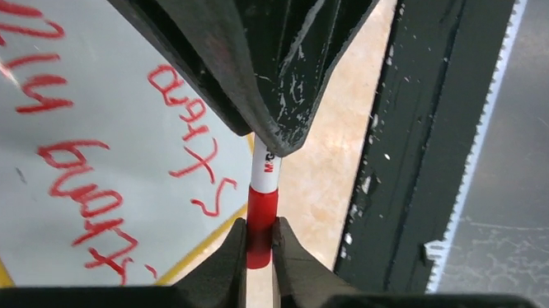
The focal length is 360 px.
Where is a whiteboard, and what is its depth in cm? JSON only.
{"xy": [95, 161], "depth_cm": 19.3}
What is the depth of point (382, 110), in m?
0.35
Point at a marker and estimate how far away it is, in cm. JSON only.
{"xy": [262, 203], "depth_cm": 13.1}
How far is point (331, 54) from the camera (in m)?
0.10
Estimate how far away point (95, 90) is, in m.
0.20
